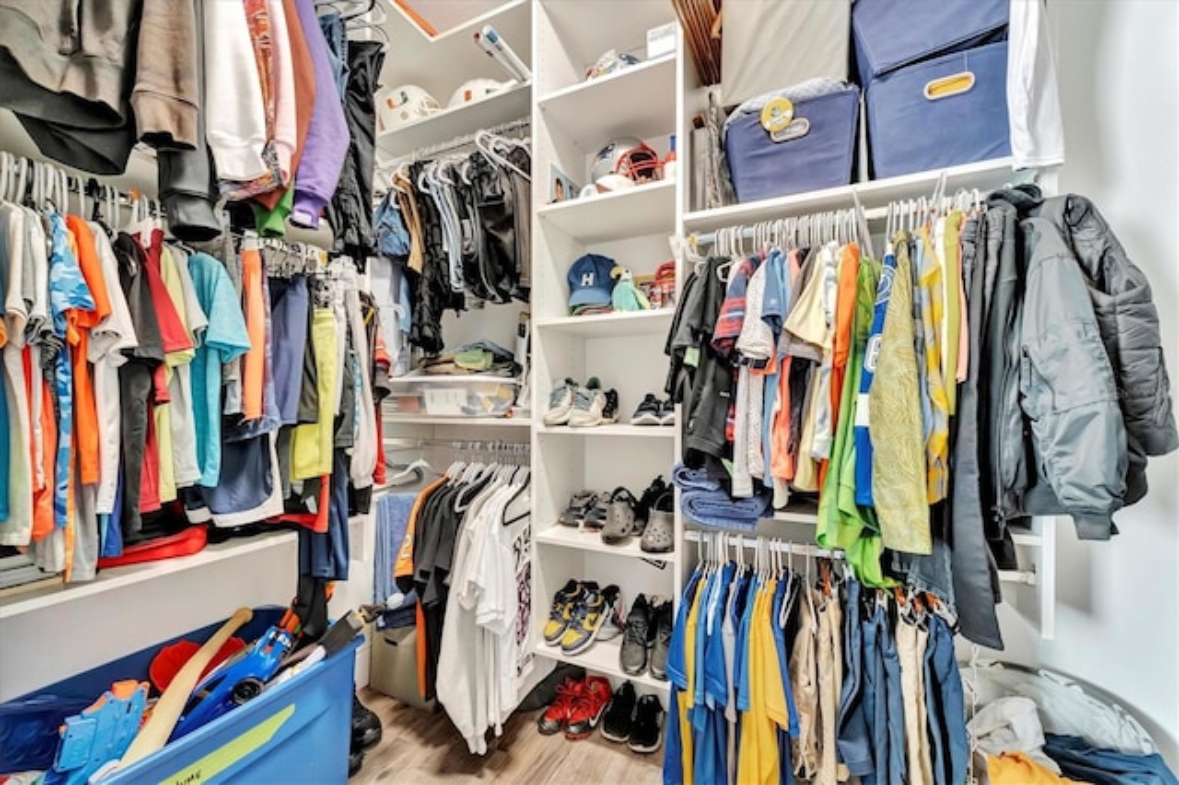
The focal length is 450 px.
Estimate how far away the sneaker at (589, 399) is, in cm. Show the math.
Edge pixels: (593, 376), (584, 427)
Physical span parallel to the image plane ~ 18.1 cm
Apparent span = sqrt((593 - 584)**2 + (427 - 376)**2) = 52 px
Depth = focal length * physical span / apparent span = 450 * 18.1 / 52 = 156.6 cm
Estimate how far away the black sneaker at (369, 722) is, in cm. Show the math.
Edge pixels: (357, 695), (357, 749)
Physical span parallel to the image plane ~ 18.7 cm
Apparent span = 749 - 695 = 54 px
Depth = focal length * physical span / apparent span = 450 * 18.7 / 54 = 155.8 cm
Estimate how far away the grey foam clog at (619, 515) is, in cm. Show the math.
Edge pixels: (625, 487), (613, 544)
Physical span parallel to the image plane ~ 19.8 cm
Apparent span = sqrt((625 - 613)**2 + (544 - 487)**2) = 58 px
Depth = focal length * physical span / apparent span = 450 * 19.8 / 58 = 153.6 cm
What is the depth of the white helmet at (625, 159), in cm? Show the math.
Edge pixels: (593, 159), (660, 160)
Physical span parallel to the image plane ~ 23.9 cm
Apparent span = sqrt((660 - 593)**2 + (160 - 159)**2) = 67 px
Depth = focal length * physical span / apparent span = 450 * 23.9 / 67 = 160.5 cm
